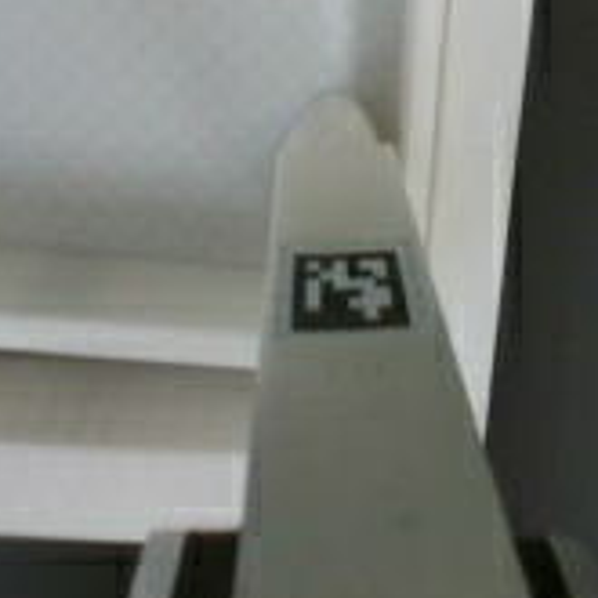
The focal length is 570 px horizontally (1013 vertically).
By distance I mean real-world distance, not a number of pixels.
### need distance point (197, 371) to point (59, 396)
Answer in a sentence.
The distance separating point (197, 371) and point (59, 396) is roughly 46 mm.

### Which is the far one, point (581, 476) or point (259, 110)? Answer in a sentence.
Between point (581, 476) and point (259, 110), the one lying at greater depth is point (581, 476).

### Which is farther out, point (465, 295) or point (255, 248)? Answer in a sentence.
Of point (465, 295) and point (255, 248), the one farther from the camera is point (255, 248).

